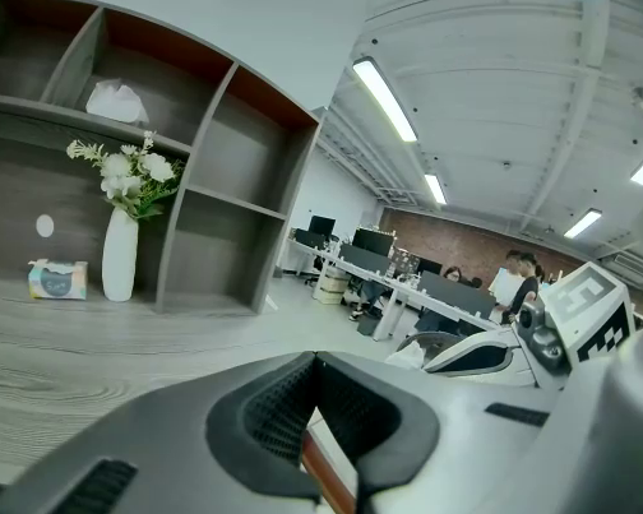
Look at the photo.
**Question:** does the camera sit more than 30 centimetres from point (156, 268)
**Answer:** yes

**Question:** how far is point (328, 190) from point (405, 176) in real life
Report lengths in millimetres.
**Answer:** 1737 millimetres

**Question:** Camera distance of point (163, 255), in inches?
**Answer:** 11.8 inches

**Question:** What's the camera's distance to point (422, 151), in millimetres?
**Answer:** 2834 millimetres

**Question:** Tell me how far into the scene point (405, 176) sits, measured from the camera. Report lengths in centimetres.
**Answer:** 393.7 centimetres

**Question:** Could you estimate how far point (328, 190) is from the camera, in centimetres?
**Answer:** 420.6 centimetres

